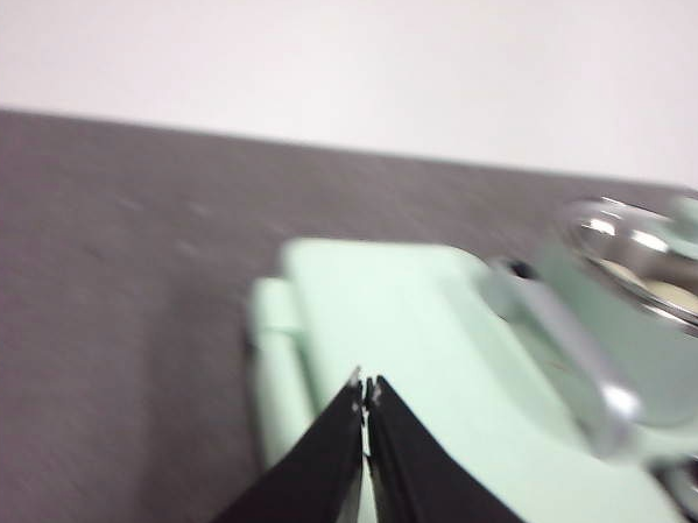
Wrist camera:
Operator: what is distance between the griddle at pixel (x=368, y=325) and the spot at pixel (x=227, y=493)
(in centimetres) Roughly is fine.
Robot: They're about 13 cm apart.
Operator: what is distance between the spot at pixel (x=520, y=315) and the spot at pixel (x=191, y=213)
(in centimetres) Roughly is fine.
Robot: They're about 35 cm apart.
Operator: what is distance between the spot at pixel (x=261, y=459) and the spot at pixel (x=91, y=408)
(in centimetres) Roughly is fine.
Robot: They're about 11 cm apart.
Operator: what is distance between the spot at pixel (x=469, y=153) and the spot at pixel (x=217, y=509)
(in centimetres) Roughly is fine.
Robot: They're about 68 cm apart.
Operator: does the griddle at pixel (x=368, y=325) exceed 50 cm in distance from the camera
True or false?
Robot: false
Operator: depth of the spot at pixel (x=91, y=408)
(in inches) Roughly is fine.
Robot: Looks like 13 in.
